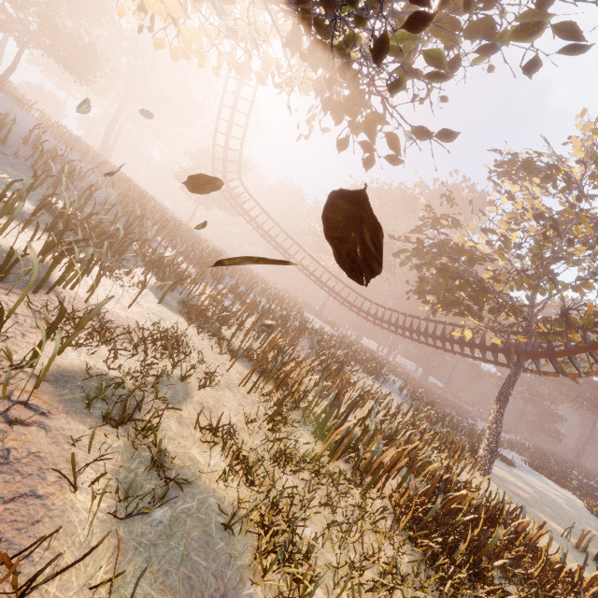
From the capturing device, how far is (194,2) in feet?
23.7

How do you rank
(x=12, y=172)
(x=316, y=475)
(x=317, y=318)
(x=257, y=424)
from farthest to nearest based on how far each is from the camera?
1. (x=317, y=318)
2. (x=12, y=172)
3. (x=257, y=424)
4. (x=316, y=475)

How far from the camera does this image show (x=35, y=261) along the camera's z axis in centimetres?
404

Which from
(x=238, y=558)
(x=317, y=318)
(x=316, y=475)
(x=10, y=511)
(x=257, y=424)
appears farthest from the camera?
(x=317, y=318)

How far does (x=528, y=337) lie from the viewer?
17.4 metres

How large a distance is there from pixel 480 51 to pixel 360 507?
831 cm

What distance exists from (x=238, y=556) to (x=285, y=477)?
1.98 meters

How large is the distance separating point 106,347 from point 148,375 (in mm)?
1016

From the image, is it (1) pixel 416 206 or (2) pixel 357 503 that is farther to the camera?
(1) pixel 416 206

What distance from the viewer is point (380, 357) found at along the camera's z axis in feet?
150

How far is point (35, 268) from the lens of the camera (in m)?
4.04

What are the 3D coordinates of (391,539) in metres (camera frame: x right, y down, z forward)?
(1.66, 4.31, 5.35)

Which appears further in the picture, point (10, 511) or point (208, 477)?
point (208, 477)

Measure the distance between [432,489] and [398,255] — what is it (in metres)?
13.7

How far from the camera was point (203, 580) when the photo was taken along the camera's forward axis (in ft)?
8.90

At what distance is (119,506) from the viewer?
282 cm

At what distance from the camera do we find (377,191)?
48406 millimetres

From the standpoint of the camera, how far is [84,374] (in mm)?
4082

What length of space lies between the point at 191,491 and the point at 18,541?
64.7 inches

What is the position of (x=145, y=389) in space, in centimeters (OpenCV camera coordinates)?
(-241, 141, 468)

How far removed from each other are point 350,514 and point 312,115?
8.56 m

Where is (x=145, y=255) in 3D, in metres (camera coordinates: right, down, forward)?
(-5.36, -1.52, 10.43)
